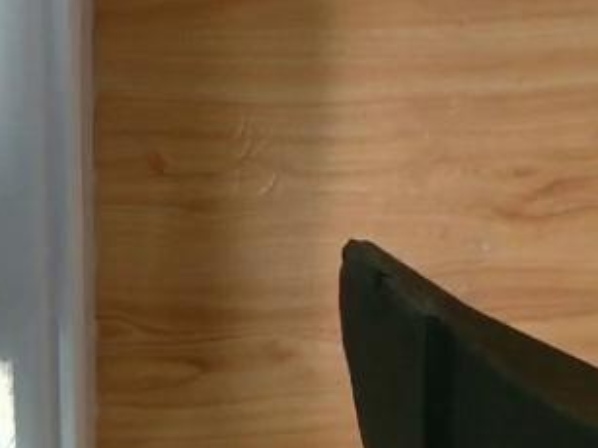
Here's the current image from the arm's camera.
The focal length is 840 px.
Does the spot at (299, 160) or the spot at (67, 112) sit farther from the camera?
spot at (299, 160)
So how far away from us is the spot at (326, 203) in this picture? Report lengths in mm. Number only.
304
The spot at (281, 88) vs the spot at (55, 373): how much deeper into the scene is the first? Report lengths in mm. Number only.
137
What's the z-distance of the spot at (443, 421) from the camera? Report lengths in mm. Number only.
99
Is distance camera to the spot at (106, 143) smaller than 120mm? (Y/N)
N
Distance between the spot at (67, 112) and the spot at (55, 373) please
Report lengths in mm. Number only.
49
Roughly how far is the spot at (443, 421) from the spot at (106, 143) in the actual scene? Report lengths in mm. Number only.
219
